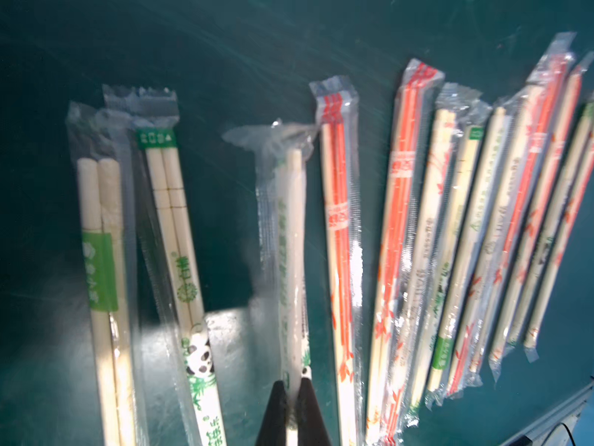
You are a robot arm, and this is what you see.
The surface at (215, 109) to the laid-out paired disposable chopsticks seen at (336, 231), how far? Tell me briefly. roughly 73 mm
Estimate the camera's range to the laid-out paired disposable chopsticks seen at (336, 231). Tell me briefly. 125 mm, roughly.
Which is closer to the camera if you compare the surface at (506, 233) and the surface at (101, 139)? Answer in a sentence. The surface at (101, 139) is closer.
